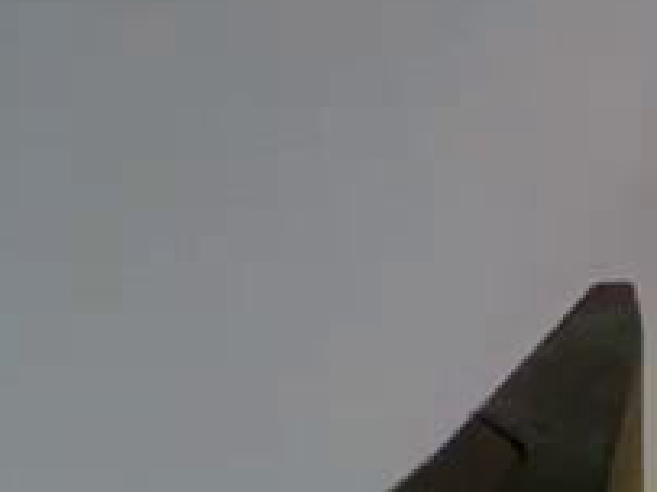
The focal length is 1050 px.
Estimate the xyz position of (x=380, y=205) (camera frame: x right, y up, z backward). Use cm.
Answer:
(0.9, 0.7, -18.1)

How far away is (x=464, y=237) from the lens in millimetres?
185

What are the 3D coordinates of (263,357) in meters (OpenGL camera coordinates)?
(-0.010, -0.019, -0.191)

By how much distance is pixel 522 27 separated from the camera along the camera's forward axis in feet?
0.556

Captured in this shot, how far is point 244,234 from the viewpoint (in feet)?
0.596

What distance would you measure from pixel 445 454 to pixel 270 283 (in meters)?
0.117

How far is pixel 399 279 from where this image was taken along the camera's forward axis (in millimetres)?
187

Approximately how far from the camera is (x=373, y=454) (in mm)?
202

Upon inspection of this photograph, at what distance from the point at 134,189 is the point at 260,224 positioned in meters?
0.020

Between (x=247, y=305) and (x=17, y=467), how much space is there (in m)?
0.047

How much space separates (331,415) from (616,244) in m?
0.060

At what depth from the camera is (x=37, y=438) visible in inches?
7.66

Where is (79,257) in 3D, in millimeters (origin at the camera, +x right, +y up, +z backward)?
(-38, -1, -181)

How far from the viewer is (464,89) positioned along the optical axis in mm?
173

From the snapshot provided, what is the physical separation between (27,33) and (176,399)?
66mm

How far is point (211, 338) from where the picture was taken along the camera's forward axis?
0.620 ft

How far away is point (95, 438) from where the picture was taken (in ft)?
0.641

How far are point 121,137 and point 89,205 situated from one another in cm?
1.2
